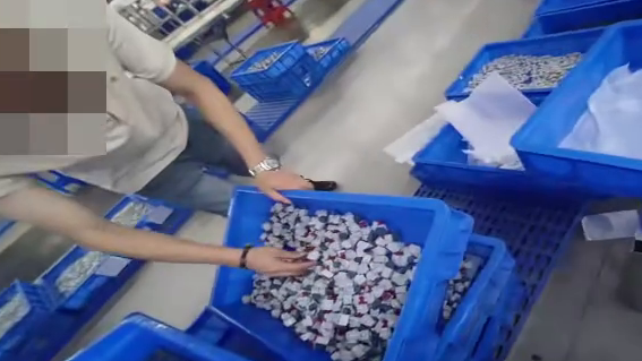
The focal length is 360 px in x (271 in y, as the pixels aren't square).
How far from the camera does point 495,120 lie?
1.129 meters

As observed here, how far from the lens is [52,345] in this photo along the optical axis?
2.500 m

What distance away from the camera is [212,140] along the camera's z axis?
47.84 inches

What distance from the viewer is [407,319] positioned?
19.53 inches

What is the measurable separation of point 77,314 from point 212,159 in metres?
2.161

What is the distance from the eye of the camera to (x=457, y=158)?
1.176 metres

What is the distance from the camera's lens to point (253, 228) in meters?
1.005

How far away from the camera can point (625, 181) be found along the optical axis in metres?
0.458

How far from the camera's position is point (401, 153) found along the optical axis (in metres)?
1.726

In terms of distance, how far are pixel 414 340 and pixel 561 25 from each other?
6.473ft

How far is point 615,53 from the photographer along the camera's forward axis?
0.605 metres

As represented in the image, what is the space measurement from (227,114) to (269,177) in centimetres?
19.0

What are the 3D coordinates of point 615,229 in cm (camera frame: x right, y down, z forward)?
(90.1, 20.1, 93.9)

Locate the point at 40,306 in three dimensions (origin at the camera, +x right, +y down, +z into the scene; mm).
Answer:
(-1683, 1039, 2557)

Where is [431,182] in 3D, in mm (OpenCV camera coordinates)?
(415, 10, 1292)
